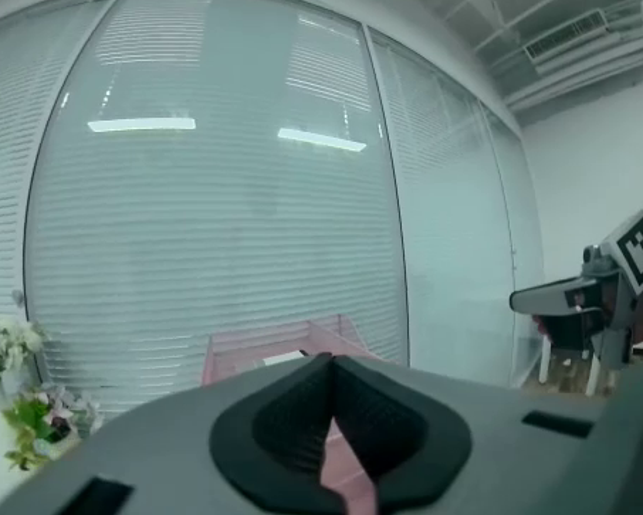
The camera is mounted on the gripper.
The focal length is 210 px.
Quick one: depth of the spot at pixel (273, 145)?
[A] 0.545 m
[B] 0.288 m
A
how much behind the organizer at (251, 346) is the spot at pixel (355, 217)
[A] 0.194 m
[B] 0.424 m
A
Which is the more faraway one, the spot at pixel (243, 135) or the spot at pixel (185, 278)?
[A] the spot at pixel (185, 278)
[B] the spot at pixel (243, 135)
B
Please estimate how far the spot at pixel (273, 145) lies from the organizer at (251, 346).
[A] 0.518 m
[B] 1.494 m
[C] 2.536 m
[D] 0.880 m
A
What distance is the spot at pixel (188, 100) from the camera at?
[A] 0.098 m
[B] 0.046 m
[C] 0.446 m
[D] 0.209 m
C
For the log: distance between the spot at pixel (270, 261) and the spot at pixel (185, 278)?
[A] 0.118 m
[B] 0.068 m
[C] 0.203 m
C
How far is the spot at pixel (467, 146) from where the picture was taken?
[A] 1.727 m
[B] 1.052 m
B
